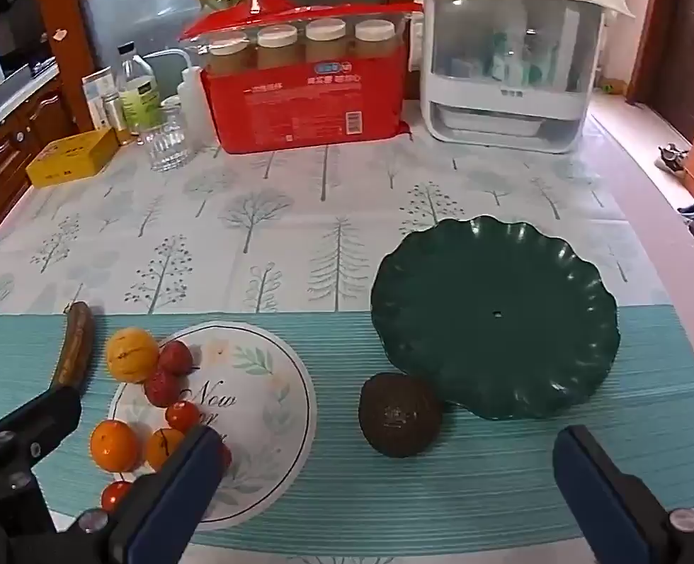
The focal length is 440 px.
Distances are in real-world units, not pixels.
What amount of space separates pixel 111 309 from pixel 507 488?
0.446 metres

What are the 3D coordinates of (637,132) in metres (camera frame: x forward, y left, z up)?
(2.204, -1.833, 1.004)

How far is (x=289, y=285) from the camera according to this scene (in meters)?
0.452

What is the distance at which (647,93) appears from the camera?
2.459m

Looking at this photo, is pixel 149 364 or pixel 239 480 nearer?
pixel 239 480

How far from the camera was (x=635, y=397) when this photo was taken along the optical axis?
0.323 meters

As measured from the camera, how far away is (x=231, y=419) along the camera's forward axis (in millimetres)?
350

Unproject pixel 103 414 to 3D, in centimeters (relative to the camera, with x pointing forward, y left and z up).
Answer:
(35.7, 23.9, -12.3)

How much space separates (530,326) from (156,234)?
1.523 feet

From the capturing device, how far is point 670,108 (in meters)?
2.262

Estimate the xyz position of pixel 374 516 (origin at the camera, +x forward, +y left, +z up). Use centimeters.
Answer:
(28.6, -1.8, -17.2)

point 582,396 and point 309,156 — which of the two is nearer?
point 582,396

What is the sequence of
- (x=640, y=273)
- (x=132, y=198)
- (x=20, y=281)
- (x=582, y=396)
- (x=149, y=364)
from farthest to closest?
(x=132, y=198) > (x=20, y=281) > (x=640, y=273) > (x=149, y=364) > (x=582, y=396)

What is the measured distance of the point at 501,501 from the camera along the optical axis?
0.282 m

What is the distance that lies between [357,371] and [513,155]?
42.9 cm

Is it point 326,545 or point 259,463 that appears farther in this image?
point 259,463

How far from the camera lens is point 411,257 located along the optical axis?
434mm

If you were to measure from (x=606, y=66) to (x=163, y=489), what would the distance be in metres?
3.612

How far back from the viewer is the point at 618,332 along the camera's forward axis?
341mm

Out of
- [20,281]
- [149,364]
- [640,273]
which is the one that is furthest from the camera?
[20,281]

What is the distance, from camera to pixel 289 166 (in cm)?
61.2

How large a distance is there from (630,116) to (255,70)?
9.500 ft

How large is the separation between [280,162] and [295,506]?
480 millimetres
